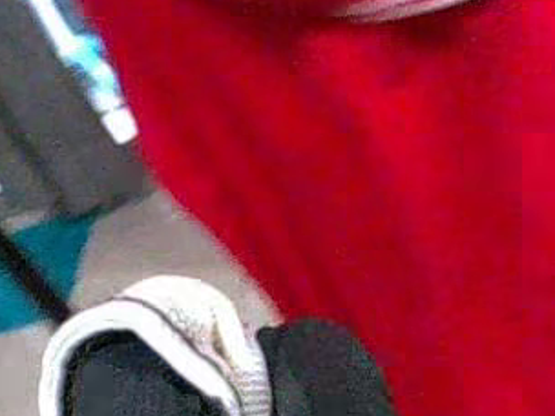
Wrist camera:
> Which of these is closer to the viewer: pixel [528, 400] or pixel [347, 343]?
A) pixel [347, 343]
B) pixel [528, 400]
A)
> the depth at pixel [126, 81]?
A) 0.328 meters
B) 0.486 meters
B)
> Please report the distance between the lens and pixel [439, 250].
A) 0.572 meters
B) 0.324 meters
B)
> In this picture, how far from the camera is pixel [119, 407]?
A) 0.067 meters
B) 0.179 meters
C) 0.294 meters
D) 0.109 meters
A)
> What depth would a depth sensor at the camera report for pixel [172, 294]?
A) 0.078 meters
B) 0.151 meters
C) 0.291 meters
A)
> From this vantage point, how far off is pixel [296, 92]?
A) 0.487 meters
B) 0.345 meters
B)
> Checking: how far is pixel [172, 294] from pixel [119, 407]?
0.015 meters
